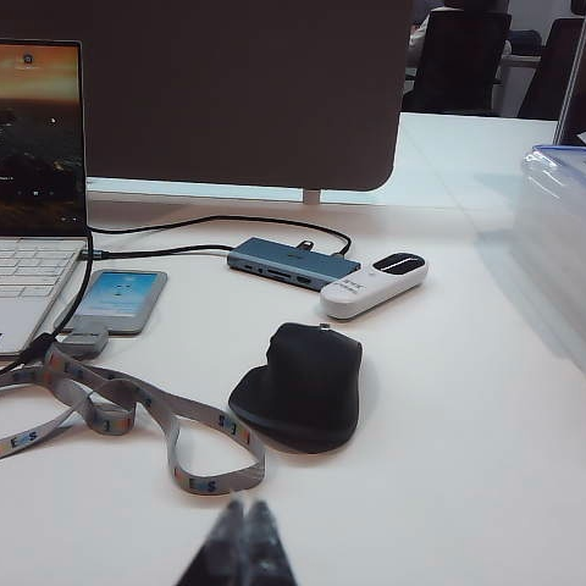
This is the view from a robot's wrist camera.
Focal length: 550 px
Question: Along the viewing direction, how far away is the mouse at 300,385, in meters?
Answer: around 0.333 m

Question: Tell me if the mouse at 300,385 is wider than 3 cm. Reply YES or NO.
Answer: YES

